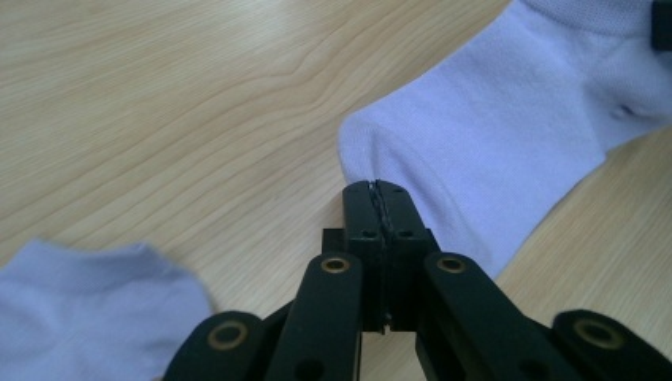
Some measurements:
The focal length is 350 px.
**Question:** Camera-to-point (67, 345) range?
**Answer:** I'd say 134 millimeters.

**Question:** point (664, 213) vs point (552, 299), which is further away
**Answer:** Point (664, 213) is the farther one.

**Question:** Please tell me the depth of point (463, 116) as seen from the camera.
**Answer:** Roughly 161 millimeters.

